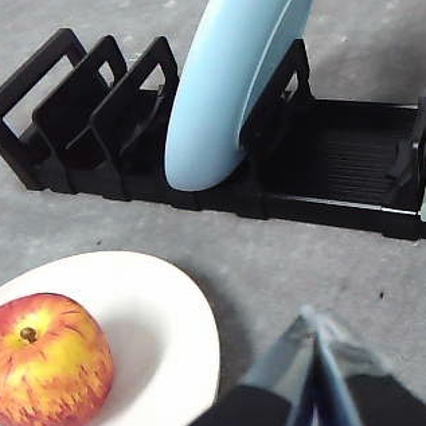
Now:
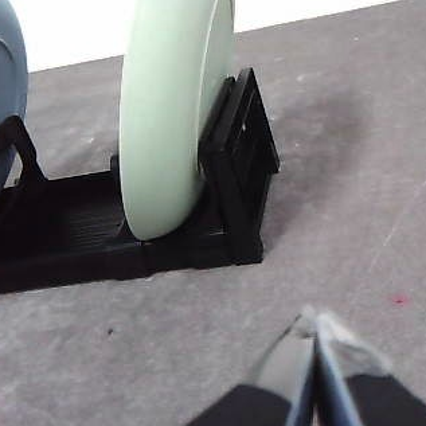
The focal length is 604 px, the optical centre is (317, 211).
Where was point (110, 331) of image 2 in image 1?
[382, 295]
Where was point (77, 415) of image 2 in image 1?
hidden
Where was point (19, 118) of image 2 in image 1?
[301, 40]
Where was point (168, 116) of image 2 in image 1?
out of view
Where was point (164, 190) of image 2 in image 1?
out of view
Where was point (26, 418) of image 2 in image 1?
hidden
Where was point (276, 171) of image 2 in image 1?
out of view
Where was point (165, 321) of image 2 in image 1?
out of view
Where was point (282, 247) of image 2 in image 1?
out of view
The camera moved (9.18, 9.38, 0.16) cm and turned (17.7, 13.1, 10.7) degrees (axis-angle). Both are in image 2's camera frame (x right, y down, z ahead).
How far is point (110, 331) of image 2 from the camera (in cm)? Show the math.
Same point in image 1: (382, 295)
Lens distortion: small
With the camera's turn undone = (382, 295) rotated by (-17.7, -13.1, -10.7) degrees = (277, 498)
Shift in x = 277 - 110 = 167 px
Pixels from centre = 277 - 317 = -40 px
Depth = (focal length * move right - pixels from centre * move ahead) / shift = (604 * 9.18 - (-40) * 0.16) / 167 = (5544.72 - (-6.4)) / 167 = 5551.12 / 167 = 33.2 cm
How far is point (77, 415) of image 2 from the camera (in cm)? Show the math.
Same point in image 1: hidden, so can't triangulate
Depth by eye ≈ 28.9 cm
